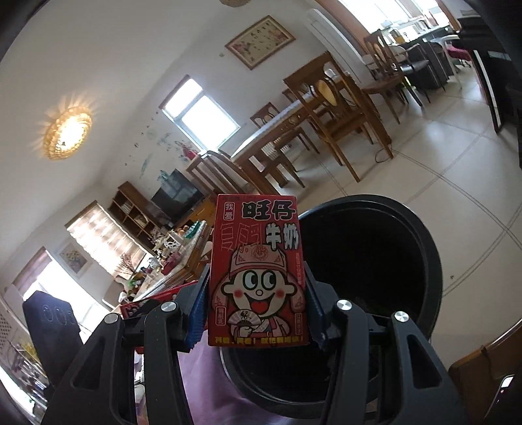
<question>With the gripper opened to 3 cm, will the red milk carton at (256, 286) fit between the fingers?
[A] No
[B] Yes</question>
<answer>[A] No</answer>
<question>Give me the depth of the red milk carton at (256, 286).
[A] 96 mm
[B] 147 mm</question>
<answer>[A] 96 mm</answer>
